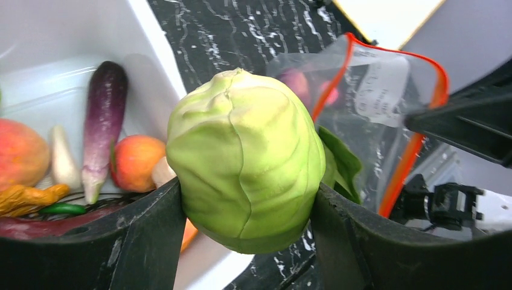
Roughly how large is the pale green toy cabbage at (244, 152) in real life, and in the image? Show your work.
True size: about 8.9 cm
Opposite edges: (219, 73), (276, 250)
Apparent size = sqrt((276 - 219)^2 + (250 - 73)^2) = 186 px
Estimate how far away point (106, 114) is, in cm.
30.5
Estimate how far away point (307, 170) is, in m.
0.11
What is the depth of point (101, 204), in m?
0.31
